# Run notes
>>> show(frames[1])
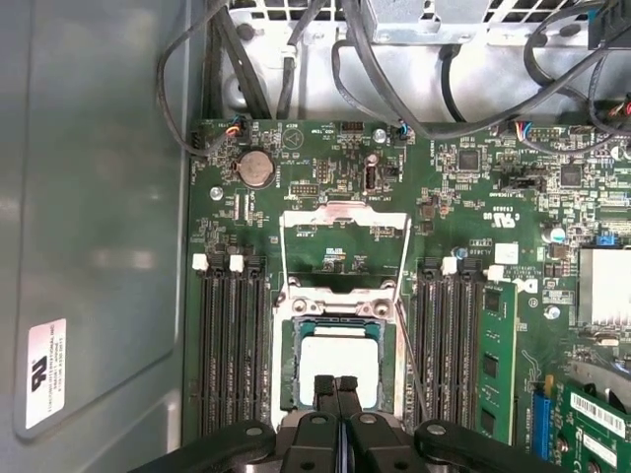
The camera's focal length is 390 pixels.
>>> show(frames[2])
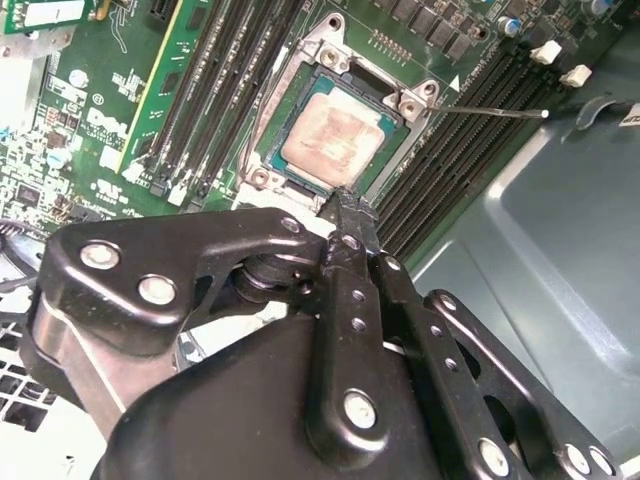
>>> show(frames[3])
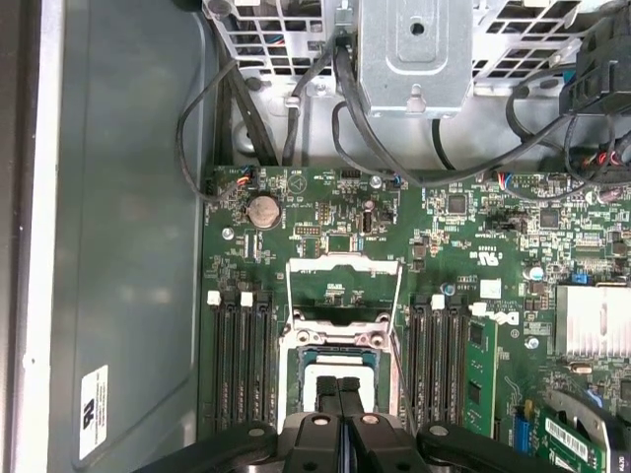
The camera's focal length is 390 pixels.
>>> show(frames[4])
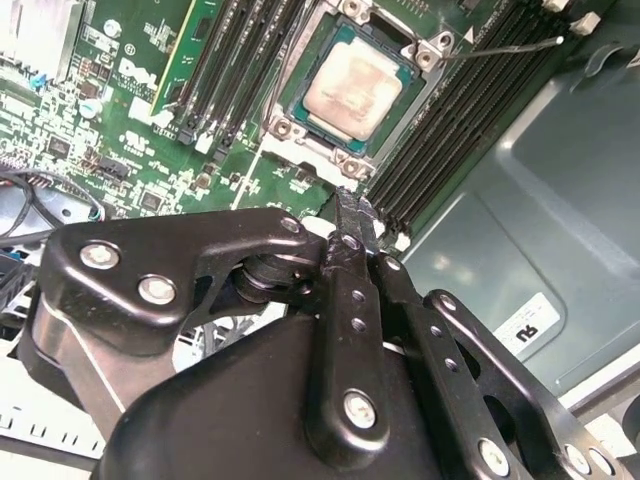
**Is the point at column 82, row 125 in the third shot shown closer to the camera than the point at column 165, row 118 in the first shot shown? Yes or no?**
Yes

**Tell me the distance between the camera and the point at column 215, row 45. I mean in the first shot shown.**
Around 245 mm

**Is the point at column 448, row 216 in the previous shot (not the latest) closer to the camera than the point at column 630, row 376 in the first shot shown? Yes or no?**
No

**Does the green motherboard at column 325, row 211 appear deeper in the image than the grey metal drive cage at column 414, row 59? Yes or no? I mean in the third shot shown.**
Yes

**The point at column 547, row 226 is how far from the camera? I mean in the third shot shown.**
Around 245 mm

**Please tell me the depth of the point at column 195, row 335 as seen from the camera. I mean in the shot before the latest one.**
Around 249 mm

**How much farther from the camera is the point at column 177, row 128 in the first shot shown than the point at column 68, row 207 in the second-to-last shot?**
91 mm

